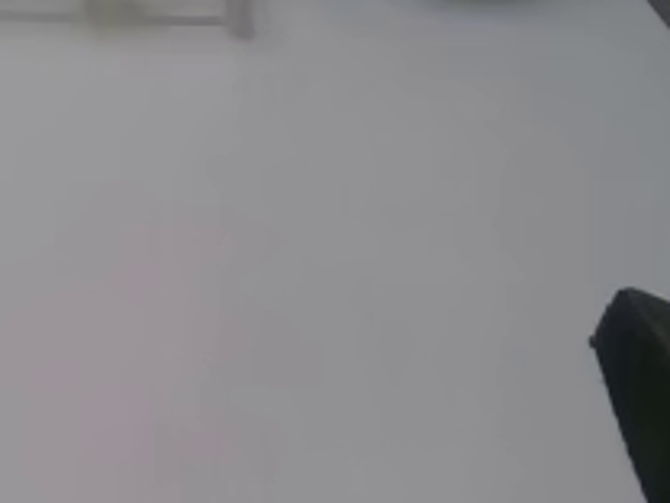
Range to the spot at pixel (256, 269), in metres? Close to 0.35 m.
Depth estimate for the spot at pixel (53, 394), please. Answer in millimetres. The depth is 294 mm.
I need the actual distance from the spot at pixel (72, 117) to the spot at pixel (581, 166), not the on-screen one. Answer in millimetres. roughly 198 mm
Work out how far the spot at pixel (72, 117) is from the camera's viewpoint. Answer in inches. The depth is 16 in.
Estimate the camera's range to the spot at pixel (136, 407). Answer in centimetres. I'd estimate 30 cm.
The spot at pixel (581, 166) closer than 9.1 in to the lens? Nope.
